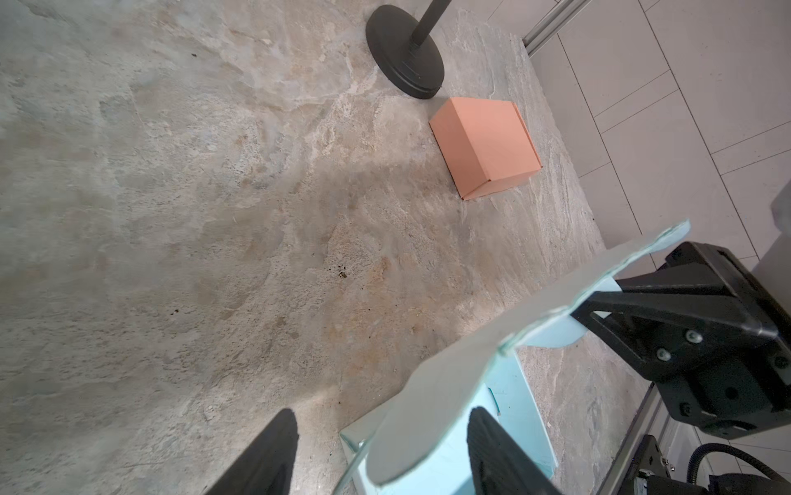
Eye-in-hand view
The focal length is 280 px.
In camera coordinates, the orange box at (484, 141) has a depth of 0.331 metres.
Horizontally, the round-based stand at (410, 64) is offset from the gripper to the right.
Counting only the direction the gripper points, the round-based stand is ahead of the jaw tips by 0.341 metres.
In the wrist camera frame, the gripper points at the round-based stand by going up.
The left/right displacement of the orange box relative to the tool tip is 0.128 metres right.
